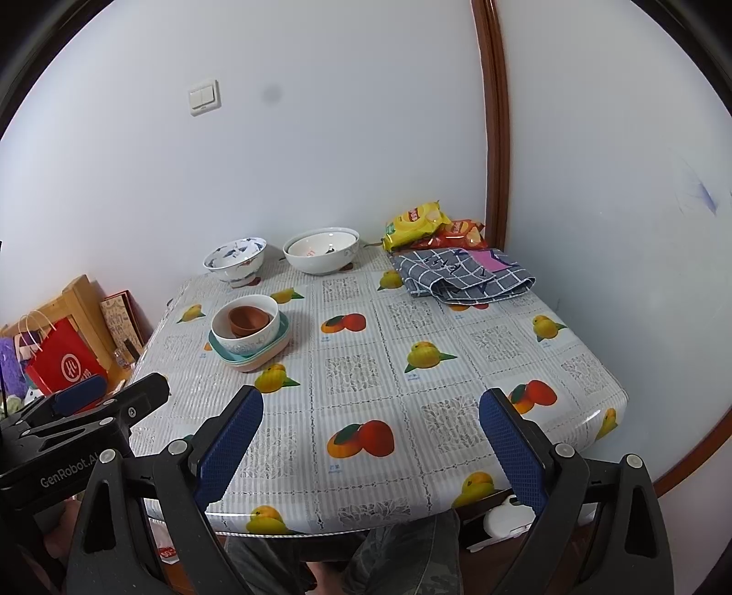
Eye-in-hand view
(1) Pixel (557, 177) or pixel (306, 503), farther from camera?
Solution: pixel (557, 177)
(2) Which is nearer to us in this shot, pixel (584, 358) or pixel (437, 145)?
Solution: pixel (584, 358)
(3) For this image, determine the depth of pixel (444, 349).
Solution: 44.1cm
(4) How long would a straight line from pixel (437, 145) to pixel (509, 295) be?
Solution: 47.5cm
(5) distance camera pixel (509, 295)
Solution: 52.7cm
